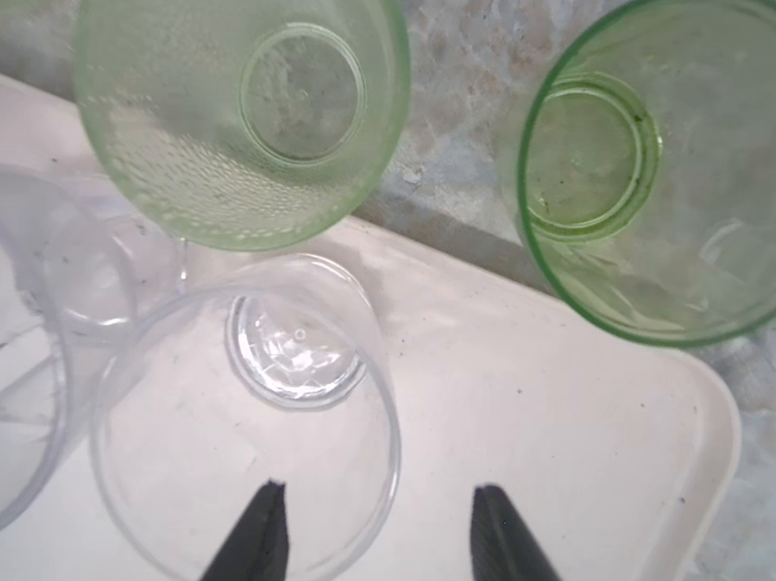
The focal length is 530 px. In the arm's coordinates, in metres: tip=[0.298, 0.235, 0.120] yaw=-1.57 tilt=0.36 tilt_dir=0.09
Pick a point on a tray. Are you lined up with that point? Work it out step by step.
Tray: pixel (558, 412)
Where the gripper would land: (386, 324)
Error right in the picture: about 0.066 m
Error up in the picture: about -0.032 m
Picture right, in the arm's axes = (cos(yaw), sin(yaw)) = (cos(-1.57), sin(-1.57)) = (0.001, -1.000)
Picture up, in the arm's axes = (-sin(yaw), cos(yaw)) = (1.000, 0.001)
Move = error right * picture right + error up * picture up = 0.066 * (0.001, -1.000) + (-0.032) * (1.000, 0.001) = (-0.032, -0.066) m
Goal = tip + move = (0.298, 0.235) + (-0.032, -0.066) = (0.266, 0.169) m
Distance to move = sqrt((-0.032)^2 + (-0.066)^2) = 0.073 m
Lined up (within 0.02 m)? 0.073 >= 0.02, so no
